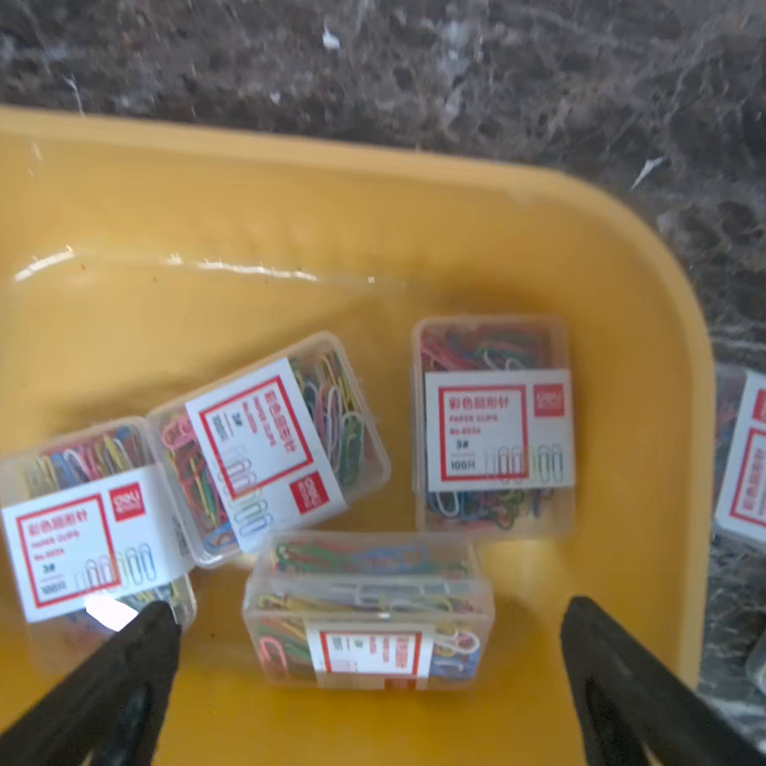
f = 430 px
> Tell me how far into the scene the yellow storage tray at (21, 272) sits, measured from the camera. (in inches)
Depth: 6.5in.
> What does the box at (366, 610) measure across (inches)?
1.9in wide.
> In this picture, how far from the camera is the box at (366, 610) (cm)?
I'd estimate 11.9cm.
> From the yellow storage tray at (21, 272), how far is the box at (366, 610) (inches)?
The distance is about 6.8in.
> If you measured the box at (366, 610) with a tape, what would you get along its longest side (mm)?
It comes to about 70mm.
